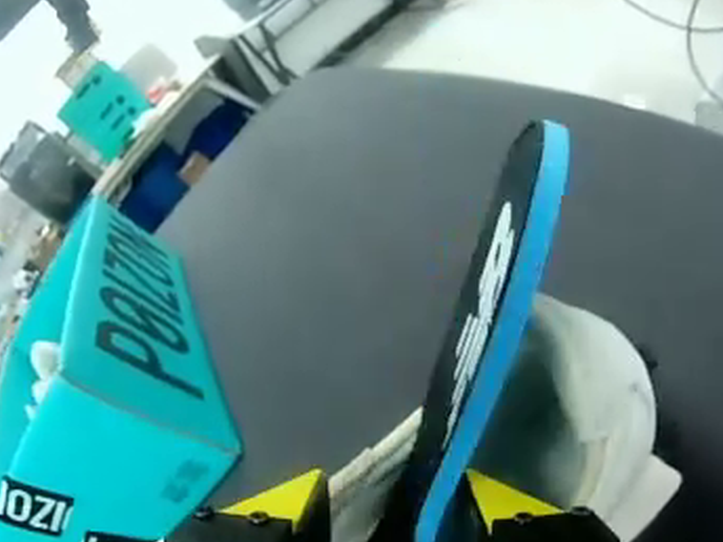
Report the depth value at point (293, 314). (Unit: cm) Reply in plain English.
=> It's roughly 37.6 cm from the lens.
Point (68, 22) from point (675, 419), distance (cm)? Reply in plain English.
=> approx 47.7 cm
For this photo, is point (225, 398) or point (715, 444) closer to the camera? Reply in plain English.
=> Point (715, 444) is closer.
